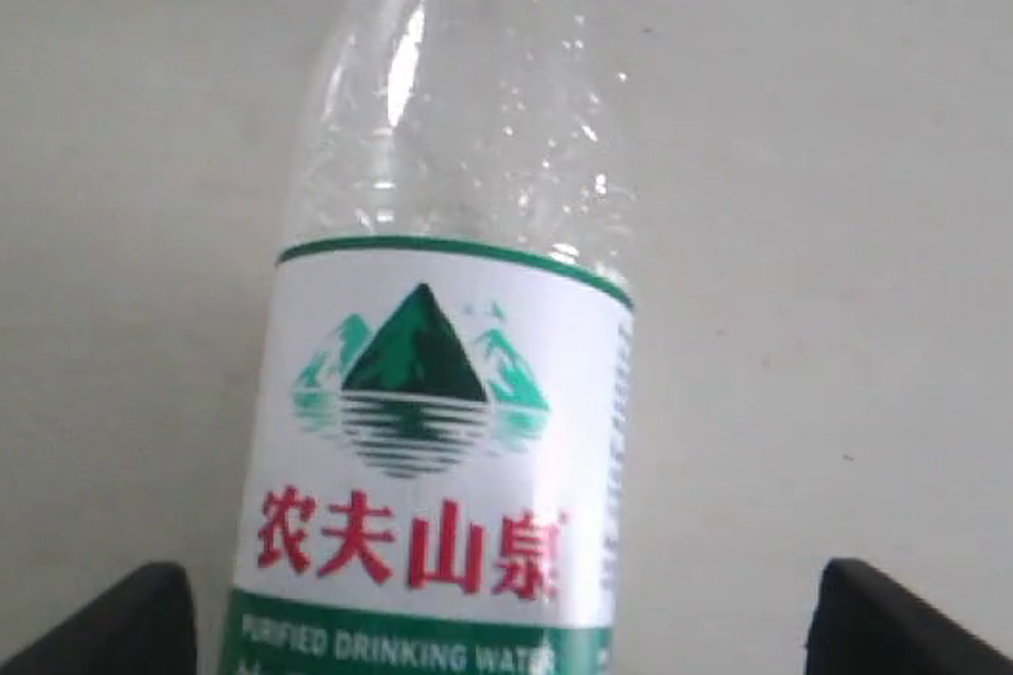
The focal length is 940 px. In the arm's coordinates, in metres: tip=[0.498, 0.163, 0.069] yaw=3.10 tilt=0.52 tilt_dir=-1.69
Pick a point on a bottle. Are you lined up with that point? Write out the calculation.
Bottle: at (425, 568)
Where the gripper would land: (506, 620)
Offset right in the image ≈ -0.011 m
Offset up in the image ≈ 0.007 m
Image right, in the arm's axes = (cos(yaw), sin(yaw)) = (cos(3.10), sin(3.10)) = (-0.999, 0.042)
Image up, in the arm's axes = (-sin(yaw), cos(yaw)) = (-0.042, -0.999)
Move = offset right · image right + offset up · image up = -0.011 · (-0.999, 0.042) + 0.007 · (-0.042, -0.999) = (0.011, -0.007) m
Target = tip + move = (0.498, 0.163) + (0.011, -0.007) = (0.509, 0.156) m
Length of the move = √(0.011² + (-0.007)²) = 0.013 m
Lined up (within 0.02 m)? 0.013 < 0.02, so yes
